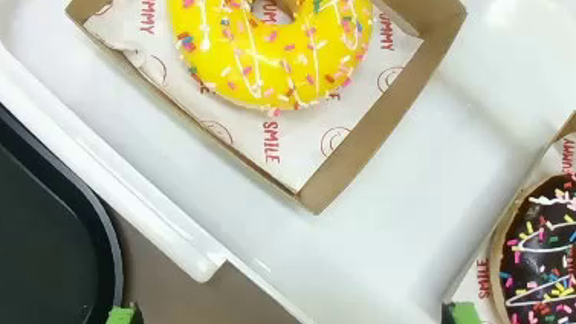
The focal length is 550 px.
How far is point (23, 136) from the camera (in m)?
0.23
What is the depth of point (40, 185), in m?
0.24
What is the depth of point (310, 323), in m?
0.23
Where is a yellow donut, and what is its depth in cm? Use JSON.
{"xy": [268, 66], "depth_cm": 22.3}
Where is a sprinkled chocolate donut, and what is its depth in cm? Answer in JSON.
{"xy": [573, 214], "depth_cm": 23.4}
